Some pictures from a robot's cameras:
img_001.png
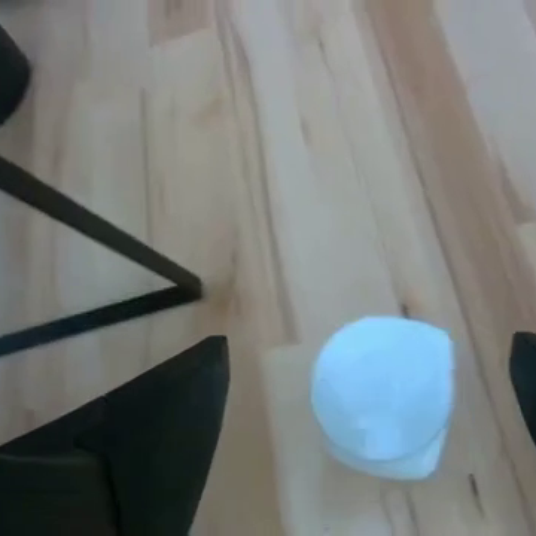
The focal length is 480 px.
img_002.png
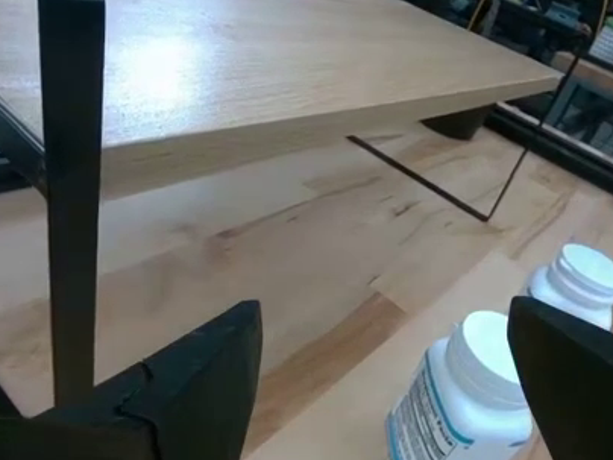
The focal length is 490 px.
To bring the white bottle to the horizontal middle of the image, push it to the left.
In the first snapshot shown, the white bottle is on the right.
